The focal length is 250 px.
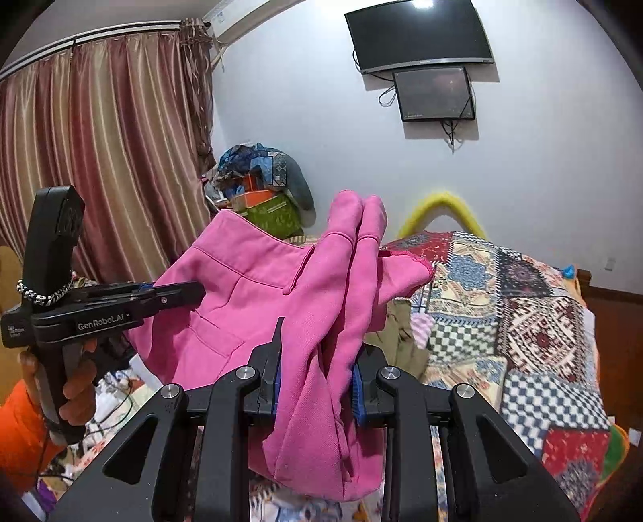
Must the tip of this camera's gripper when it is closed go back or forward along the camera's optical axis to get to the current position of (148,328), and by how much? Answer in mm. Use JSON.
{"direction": "forward", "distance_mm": 31}

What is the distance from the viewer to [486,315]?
1.329 ft

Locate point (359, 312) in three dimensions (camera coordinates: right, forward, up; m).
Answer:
(0.017, 0.090, -0.017)

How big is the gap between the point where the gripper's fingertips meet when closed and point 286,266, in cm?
6.2

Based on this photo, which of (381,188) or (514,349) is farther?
(381,188)

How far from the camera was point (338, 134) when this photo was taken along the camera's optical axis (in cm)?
135.7

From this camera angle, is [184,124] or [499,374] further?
[184,124]

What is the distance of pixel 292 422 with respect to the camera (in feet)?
0.234

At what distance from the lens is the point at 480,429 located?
4.9 cm

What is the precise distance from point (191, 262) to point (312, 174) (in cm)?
154.1

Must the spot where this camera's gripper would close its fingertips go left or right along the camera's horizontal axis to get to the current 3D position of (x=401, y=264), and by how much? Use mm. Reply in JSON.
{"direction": "right", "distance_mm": 43}

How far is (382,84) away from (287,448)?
149.7 centimetres

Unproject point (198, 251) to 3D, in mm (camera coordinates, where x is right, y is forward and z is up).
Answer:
(-96, 191, 12)

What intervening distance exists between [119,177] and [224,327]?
1642mm

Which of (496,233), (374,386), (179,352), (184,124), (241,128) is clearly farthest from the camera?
(241,128)

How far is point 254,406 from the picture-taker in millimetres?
67

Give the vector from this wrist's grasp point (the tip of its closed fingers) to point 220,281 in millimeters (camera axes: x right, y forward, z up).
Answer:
(-75, 56, 25)

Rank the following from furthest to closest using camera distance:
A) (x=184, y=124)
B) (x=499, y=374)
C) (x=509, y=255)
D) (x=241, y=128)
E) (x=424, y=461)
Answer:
(x=241, y=128) > (x=184, y=124) > (x=509, y=255) > (x=499, y=374) > (x=424, y=461)

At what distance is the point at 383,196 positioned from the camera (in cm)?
141.4

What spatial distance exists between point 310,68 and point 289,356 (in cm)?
168.7

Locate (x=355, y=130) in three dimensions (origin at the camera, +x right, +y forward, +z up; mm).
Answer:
(243, 1289, 798)

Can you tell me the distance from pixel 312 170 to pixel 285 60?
840 millimetres

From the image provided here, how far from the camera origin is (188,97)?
145.0cm

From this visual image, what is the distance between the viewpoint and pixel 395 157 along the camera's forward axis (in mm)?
1254

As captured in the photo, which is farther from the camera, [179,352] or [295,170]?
[295,170]

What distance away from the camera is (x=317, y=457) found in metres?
0.068

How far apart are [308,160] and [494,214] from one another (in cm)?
121.9
